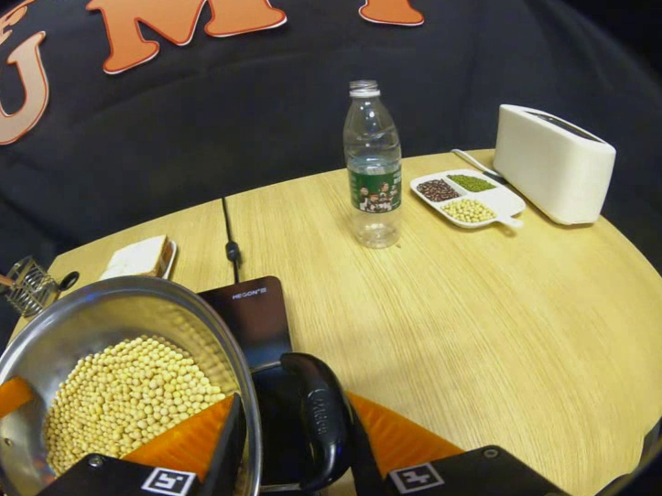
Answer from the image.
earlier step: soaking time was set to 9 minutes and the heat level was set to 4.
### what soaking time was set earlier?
the soaking time was set to 9 minutes.

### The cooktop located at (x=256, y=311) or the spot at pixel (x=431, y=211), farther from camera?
the spot at pixel (x=431, y=211)

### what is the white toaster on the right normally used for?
it's used for toasting slices of bread.

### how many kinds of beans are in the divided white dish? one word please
three

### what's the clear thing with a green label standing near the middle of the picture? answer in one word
bottle

